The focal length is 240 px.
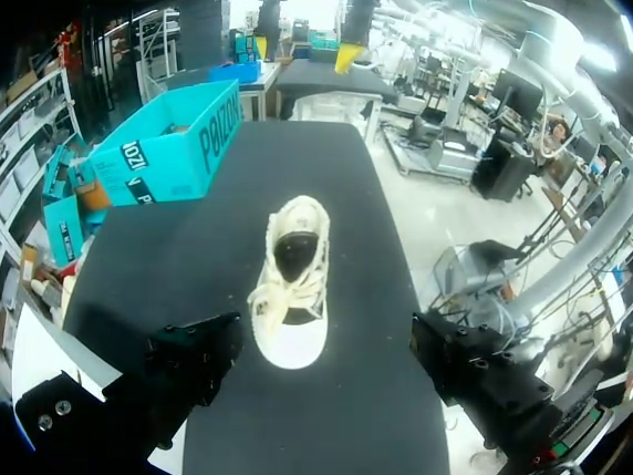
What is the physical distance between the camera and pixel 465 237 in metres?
1.448

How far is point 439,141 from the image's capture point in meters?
1.673

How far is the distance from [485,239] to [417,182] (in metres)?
0.739

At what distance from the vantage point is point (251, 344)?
0.929 feet

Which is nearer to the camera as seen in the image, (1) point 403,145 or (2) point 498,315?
(2) point 498,315

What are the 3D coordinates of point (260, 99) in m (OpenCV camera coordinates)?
(-0.339, -0.818, 1.188)

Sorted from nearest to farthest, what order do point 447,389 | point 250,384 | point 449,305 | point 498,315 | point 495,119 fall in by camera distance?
point 447,389
point 250,384
point 498,315
point 449,305
point 495,119

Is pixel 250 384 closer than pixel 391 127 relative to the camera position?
Yes

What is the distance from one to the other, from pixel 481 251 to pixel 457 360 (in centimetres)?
112.2

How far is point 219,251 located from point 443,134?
1950 mm

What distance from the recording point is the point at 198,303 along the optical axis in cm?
31.1

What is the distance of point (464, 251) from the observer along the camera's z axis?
955 millimetres

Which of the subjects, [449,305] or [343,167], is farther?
[449,305]

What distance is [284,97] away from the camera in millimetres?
1153

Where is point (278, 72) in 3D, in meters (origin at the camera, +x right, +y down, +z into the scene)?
(-0.321, -1.322, 1.524)

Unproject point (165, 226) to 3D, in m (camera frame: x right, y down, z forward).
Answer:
(-0.303, -0.021, 0.398)

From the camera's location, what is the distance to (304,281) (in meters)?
0.262

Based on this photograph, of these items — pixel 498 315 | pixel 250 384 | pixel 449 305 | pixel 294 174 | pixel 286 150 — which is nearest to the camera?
pixel 250 384

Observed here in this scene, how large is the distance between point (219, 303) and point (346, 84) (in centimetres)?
131.2

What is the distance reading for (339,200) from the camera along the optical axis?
0.468 metres

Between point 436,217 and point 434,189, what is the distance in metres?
0.353

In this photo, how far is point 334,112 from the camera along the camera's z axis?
2558 mm

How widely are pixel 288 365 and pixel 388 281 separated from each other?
20.4 centimetres
